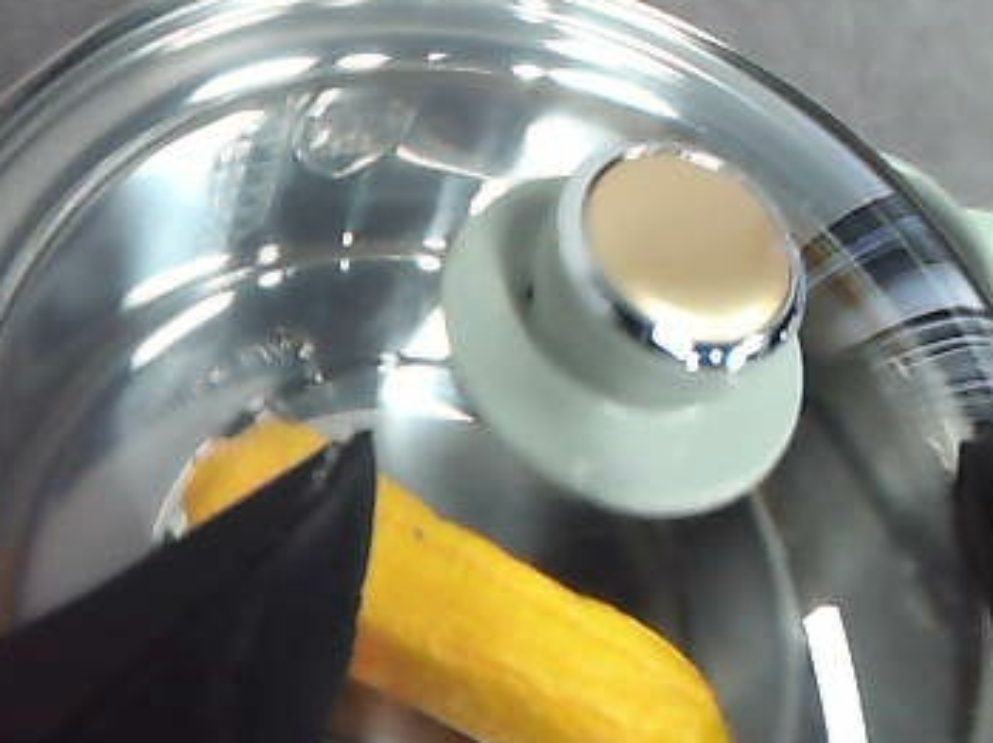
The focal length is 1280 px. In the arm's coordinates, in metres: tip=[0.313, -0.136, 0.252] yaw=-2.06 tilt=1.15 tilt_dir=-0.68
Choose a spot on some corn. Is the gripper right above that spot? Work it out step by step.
Corn: pixel (495, 636)
Going straight down, the gripper lands: below the image
Offset right in the image ≈ 0.017 m
Offset up in the image ≈ 0.045 m
Image right, in the arm's axes = (cos(yaw), sin(yaw)) = (cos(-2.06), sin(-2.06)) = (-0.470, -0.883)
Image up, in the arm's axes = (-sin(yaw), cos(yaw)) = (0.883, -0.470)
Move = offset right × image right + offset up × image up = 0.017 × (-0.470, -0.883) + 0.045 × (0.883, -0.470) = (0.032, -0.036) m
Goal = tip + move = (0.313, -0.136) + (0.032, -0.036) = (0.345, -0.172) m
Length of the move = √(0.032² + (-0.036)²) = 0.048 m
Lined up (within 0.02 m)? 0.048 ≥ 0.02, so no
